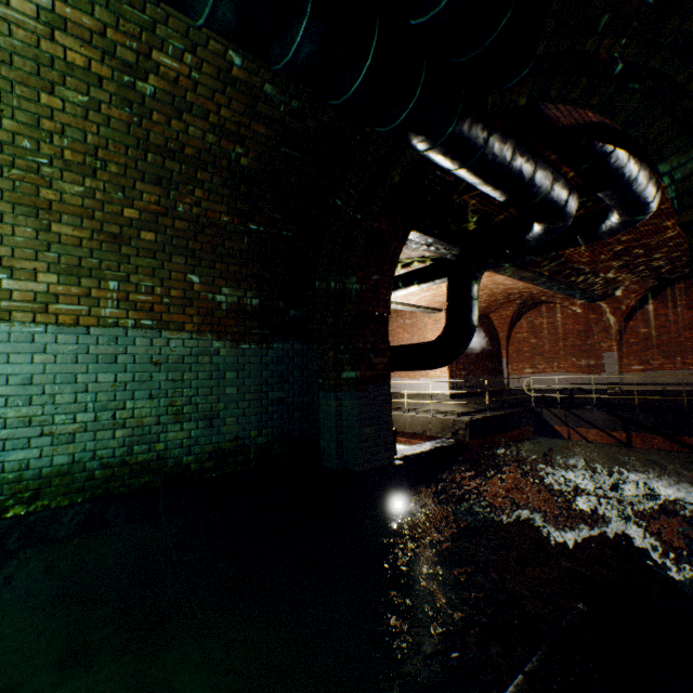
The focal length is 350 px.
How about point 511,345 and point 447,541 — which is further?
point 511,345

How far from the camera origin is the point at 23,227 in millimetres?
3047

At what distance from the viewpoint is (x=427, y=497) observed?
466cm

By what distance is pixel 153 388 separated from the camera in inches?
145

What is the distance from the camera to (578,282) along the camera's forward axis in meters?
11.5

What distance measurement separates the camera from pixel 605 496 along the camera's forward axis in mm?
12828

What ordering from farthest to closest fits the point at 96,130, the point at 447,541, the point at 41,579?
the point at 447,541, the point at 96,130, the point at 41,579

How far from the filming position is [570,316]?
15.9m

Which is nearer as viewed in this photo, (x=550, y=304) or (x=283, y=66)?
(x=283, y=66)

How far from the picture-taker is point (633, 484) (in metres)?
12.2

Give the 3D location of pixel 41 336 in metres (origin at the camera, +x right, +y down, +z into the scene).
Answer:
(-2.76, -0.09, 3.14)

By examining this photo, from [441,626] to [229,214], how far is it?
4.37 m

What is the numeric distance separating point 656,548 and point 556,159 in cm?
514

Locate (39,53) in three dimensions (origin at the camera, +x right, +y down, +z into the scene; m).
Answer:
(-2.36, -2.25, 2.66)

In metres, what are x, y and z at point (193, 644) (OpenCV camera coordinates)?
(-1.05, 2.05, 2.38)

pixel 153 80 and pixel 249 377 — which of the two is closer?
pixel 153 80

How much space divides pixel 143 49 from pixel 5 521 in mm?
4051

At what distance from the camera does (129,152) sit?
10.8 ft

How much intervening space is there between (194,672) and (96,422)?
2293 millimetres

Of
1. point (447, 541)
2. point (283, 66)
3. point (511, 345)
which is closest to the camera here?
point (283, 66)

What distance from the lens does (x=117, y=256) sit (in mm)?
3494

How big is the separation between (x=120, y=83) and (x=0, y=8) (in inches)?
29.2

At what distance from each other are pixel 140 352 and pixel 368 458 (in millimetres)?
2979
